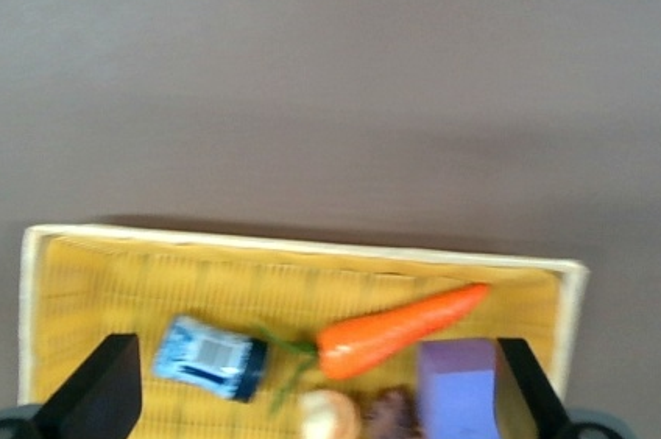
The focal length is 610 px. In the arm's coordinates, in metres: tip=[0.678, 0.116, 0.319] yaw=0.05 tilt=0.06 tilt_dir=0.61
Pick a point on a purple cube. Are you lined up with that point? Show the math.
Purple cube: at (455, 366)
Where the gripper would land: (327, 172)
Gap right in the picture ≈ 0.093 m
Gap up in the picture ≈ -0.141 m
Picture right, in the arm's axes = (cos(yaw), sin(yaw)) = (cos(0.05), sin(0.05)) = (0.999, 0.050)
Picture up, in the arm's axes = (-sin(yaw), cos(yaw)) = (-0.050, 0.999)
Move = gap right * picture right + gap up * picture up = 0.093 * (0.999, 0.050) + (-0.141) * (-0.050, 0.999) = (0.100, -0.136) m
Goal = tip + move = (0.678, 0.116) + (0.100, -0.136) = (0.778, -0.020) m
Distance to move = sqrt(0.100^2 + (-0.136)^2) = 0.169 m
Lined up (within 0.02 m)? 0.169 >= 0.02, so no
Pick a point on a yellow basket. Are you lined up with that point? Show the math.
Yellow basket: at (95, 280)
Where the gripper would land: (327, 172)
Gap right in the picture ≈ -0.180 m
Gap up in the picture ≈ -0.079 m
Picture right, in the arm's axes = (cos(yaw), sin(yaw)) = (cos(0.05), sin(0.05)) = (0.999, 0.050)
Picture up, in the arm's axes = (-sin(yaw), cos(yaw)) = (-0.050, 0.999)
Move = gap right * picture right + gap up * picture up = -0.180 * (0.999, 0.050) + (-0.079) * (-0.050, 0.999) = (-0.176, -0.088) m
Goal = tip + move = (0.678, 0.116) + (-0.176, -0.088) = (0.502, 0.028) m
Distance to move = sqrt((-0.176)^2 + (-0.088)^2) = 0.197 m
Lined up (within 0.02 m)? 0.197 >= 0.02, so no
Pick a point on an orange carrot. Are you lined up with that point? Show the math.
Orange carrot: at (354, 346)
Where the gripper would land: (327, 172)
Gap right in the picture ≈ 0.019 m
Gap up in the picture ≈ -0.128 m
Picture right, in the arm's axes = (cos(yaw), sin(yaw)) = (cos(0.05), sin(0.05)) = (0.999, 0.050)
Picture up, in the arm's axes = (-sin(yaw), cos(yaw)) = (-0.050, 0.999)
Move = gap right * picture right + gap up * picture up = 0.019 * (0.999, 0.050) + (-0.128) * (-0.050, 0.999) = (0.025, -0.127) m
Goal = tip + move = (0.678, 0.116) + (0.025, -0.127) = (0.703, -0.011) m
Distance to move = sqrt(0.025^2 + (-0.127)^2) = 0.129 m
Lined up (within 0.02 m)? 0.129 >= 0.02, so no
